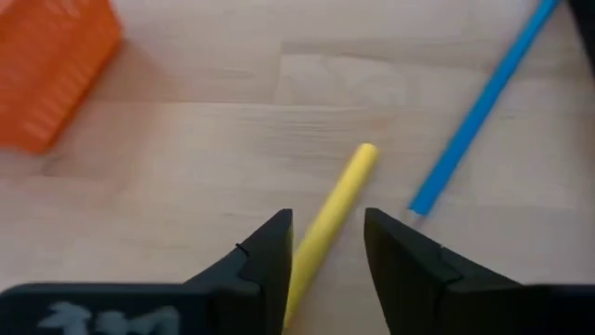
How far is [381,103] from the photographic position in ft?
0.510

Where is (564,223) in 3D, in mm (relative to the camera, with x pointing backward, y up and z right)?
(-122, -23, 110)

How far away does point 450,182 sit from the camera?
134mm

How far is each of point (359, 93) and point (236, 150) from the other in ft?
0.234

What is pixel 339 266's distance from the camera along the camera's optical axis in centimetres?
12.3

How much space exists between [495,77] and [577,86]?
0.040 metres

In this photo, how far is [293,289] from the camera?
0.119 m

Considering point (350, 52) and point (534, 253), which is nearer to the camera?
point (534, 253)

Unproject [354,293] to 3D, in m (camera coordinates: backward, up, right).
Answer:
(-0.118, -0.049, 0.022)

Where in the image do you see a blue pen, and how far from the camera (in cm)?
[483, 105], 14.7 cm

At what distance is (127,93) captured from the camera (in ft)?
0.567

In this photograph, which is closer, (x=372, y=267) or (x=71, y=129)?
(x=372, y=267)

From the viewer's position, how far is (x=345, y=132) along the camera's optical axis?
0.492ft

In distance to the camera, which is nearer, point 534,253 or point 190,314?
point 190,314

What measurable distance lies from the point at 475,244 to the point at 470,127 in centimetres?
5.6

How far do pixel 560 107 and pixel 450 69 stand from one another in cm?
5.4

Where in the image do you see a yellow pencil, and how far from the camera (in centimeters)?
[332,213], 12.9 centimeters

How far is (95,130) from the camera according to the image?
0.536 feet

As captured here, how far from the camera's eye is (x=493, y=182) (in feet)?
0.434
